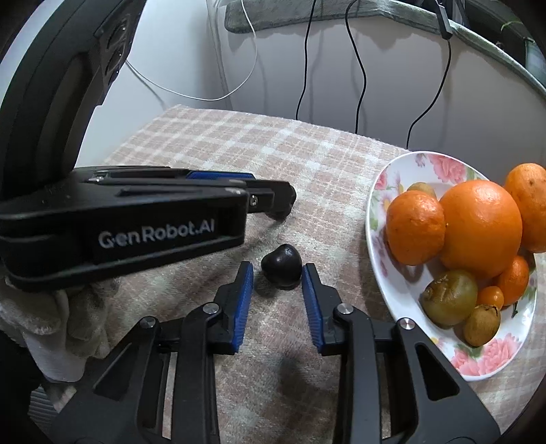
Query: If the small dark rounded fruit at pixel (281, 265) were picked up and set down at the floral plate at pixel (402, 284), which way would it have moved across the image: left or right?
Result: right
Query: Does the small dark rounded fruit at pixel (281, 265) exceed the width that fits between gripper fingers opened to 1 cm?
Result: yes
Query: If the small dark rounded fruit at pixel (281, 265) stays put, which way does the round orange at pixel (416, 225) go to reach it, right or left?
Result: left
